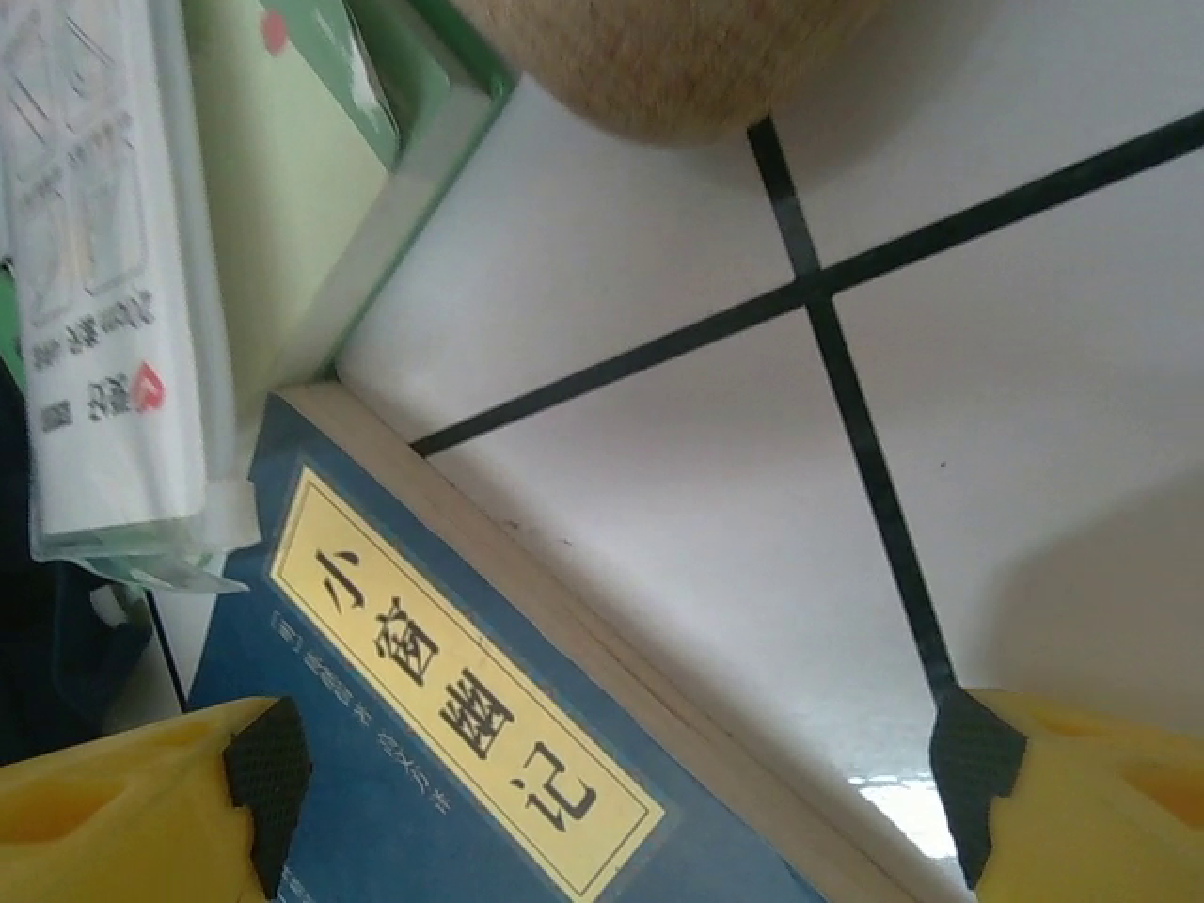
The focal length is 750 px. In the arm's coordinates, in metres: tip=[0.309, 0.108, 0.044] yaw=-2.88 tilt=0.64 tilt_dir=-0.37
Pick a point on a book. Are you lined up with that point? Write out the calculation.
Book: at (503, 753)
Going straight down, the gripper lands at: (720, 652)
Gap right in the picture ≈ -0.037 m
Gap up in the picture ≈ -0.022 m
Picture right, in the arm's axes = (cos(yaw), sin(yaw)) = (cos(-2.88), sin(-2.88)) = (-0.966, -0.259)
Picture up, in the arm's axes = (-sin(yaw), cos(yaw)) = (0.259, -0.966)
Move = gap right × picture right + gap up × picture up = -0.037 × (-0.966, -0.259) + (-0.022) × (0.259, -0.966) = (0.030, 0.031) m
New position = tip + move = (0.309, 0.108) + (0.030, 0.031) = (0.339, 0.139) m
Length of the move = √(0.030² + 0.031²) = 0.043 m
Lined up (within 0.02 m)? 0.043 ≥ 0.02, so no
